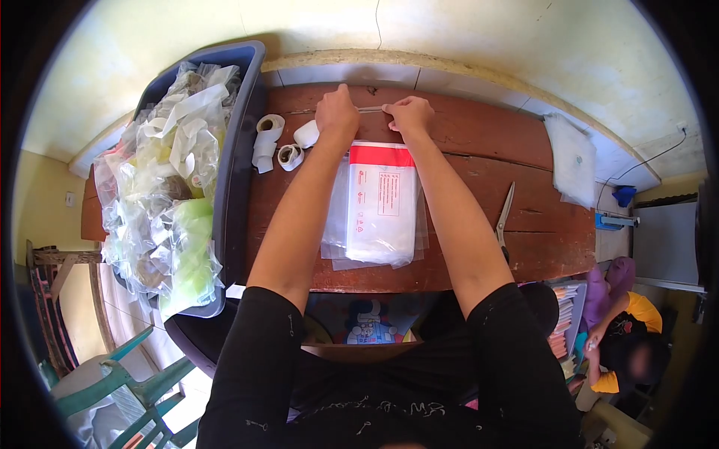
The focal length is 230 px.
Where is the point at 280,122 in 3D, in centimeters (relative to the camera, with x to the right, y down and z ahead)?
(-16.0, -21.4, 38.5)

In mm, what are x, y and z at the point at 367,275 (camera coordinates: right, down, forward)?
(9, 77, 417)

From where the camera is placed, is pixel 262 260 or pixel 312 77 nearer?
pixel 262 260

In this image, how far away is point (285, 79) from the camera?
1.330 feet

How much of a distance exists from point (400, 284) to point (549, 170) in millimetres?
477

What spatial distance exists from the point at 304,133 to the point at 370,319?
0.573 metres

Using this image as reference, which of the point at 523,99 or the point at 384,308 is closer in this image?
the point at 523,99

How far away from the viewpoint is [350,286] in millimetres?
415

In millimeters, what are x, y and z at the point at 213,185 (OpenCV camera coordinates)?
(-212, -68, 272)

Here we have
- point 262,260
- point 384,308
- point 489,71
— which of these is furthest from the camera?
point 384,308

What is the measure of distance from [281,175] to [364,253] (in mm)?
219

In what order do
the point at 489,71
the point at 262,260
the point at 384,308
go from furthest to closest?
the point at 384,308
the point at 489,71
the point at 262,260

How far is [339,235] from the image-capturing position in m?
0.410

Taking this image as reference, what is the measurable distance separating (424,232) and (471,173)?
6.37 inches

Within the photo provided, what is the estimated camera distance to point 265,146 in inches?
15.00

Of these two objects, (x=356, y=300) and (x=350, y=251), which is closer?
(x=350, y=251)

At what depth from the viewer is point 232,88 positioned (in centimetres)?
33.2

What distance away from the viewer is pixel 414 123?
13.40 inches

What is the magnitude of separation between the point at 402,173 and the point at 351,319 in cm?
50.0

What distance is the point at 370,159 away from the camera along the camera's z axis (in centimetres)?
40.6

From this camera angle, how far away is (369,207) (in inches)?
15.79

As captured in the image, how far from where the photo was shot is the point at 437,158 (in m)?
0.313

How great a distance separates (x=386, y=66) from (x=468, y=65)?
0.635ft
